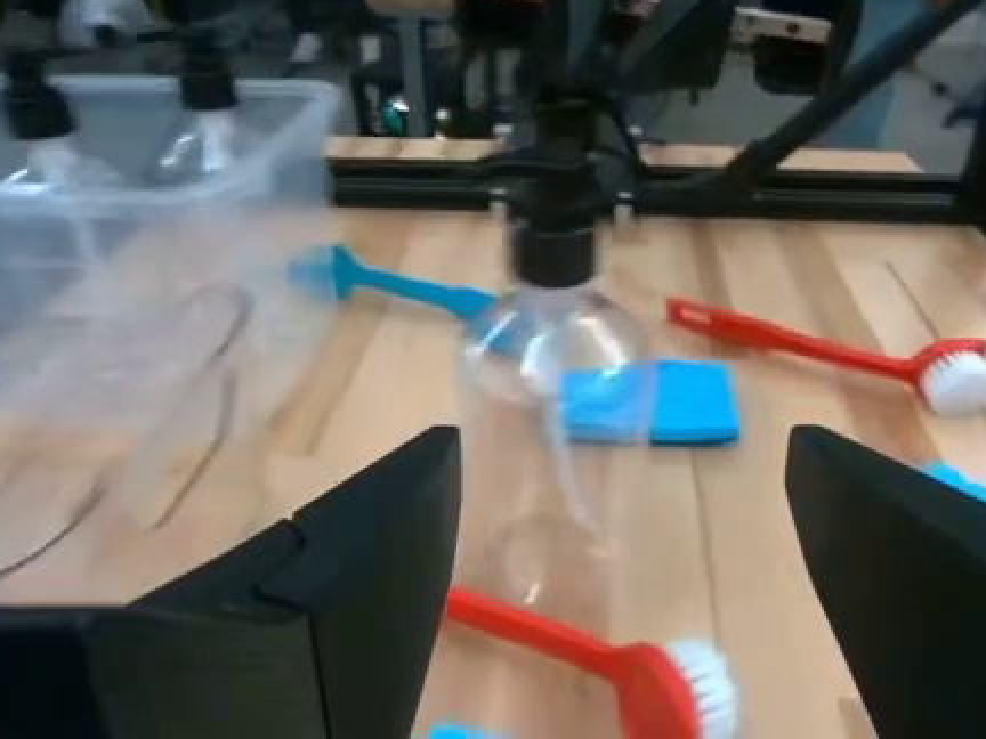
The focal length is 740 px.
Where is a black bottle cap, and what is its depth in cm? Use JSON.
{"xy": [37, 112], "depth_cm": 32.1}
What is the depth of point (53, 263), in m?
0.317
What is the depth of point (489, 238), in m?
0.600
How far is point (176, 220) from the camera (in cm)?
30.5
